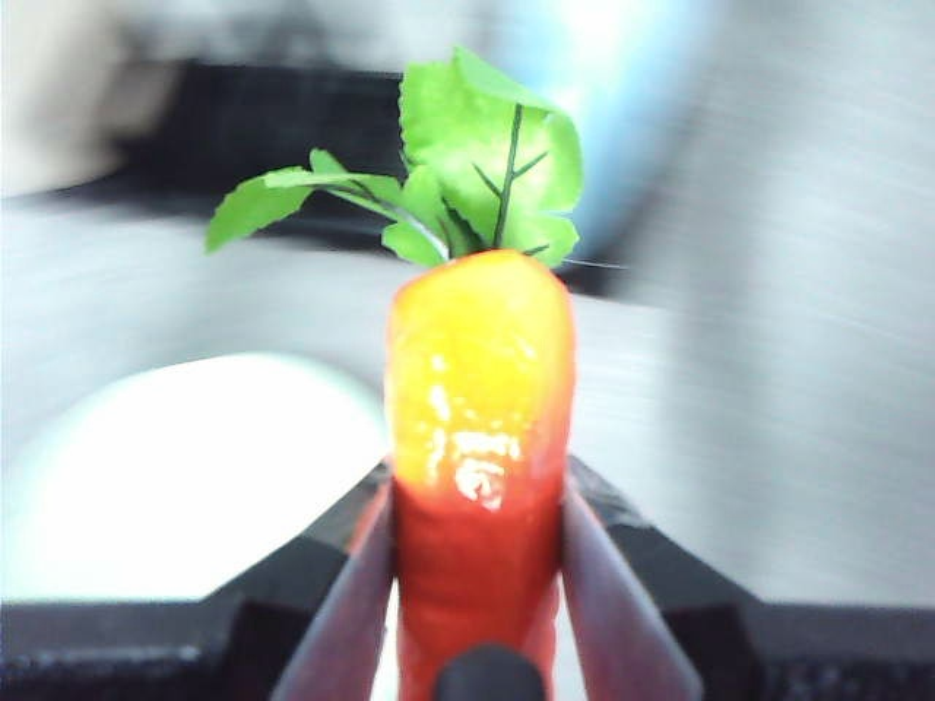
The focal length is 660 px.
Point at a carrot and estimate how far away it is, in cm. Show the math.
Pixel: (482, 335)
Endpoints: (393, 475), (563, 475)
Size in pixels = 563 − 393 = 170 px
Physical size ≈ 2.7 cm
Distance from the camera = focal length × physical size ÷ size in pixels = 660 × 2.7 ÷ 170 = 10.5 cm
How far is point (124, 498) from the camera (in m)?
0.324
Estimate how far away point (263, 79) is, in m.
0.398
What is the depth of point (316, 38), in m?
0.410
